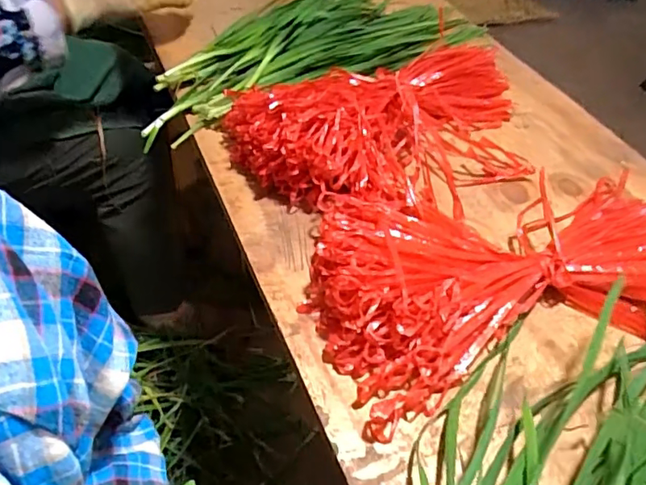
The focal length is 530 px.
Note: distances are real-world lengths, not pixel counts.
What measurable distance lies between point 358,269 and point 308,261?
91 mm

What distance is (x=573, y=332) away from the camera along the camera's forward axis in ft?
1.497

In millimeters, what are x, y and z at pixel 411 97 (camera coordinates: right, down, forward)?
(95, -157, 577)

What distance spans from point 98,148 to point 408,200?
19.95 inches

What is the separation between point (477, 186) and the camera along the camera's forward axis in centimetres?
56.9

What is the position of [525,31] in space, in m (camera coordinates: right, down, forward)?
(0.792, -0.832, 2.116)

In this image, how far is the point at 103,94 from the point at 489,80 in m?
0.634

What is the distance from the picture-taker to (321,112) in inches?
20.33

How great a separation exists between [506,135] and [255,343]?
0.657 m

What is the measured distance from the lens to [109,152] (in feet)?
2.582

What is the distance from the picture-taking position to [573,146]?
0.623 metres

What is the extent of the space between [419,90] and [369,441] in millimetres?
397

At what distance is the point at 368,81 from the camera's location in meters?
0.578

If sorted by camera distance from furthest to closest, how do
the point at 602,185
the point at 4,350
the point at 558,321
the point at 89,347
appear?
the point at 602,185
the point at 558,321
the point at 89,347
the point at 4,350

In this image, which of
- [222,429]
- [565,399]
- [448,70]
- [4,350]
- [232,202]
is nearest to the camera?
[4,350]

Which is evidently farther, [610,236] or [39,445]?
[610,236]

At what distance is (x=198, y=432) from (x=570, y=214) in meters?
0.683

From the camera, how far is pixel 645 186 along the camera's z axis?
58.6cm

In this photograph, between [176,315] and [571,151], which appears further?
[176,315]

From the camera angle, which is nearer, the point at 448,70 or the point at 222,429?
the point at 448,70

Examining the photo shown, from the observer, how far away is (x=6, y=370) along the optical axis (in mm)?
174

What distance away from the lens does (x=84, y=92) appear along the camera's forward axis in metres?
0.887

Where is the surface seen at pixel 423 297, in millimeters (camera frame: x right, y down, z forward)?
(76, 42, 415)
